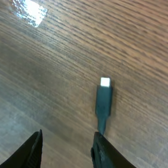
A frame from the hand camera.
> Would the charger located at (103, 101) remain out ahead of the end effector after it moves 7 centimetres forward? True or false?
false
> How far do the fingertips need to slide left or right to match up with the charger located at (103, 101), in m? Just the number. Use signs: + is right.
0.028
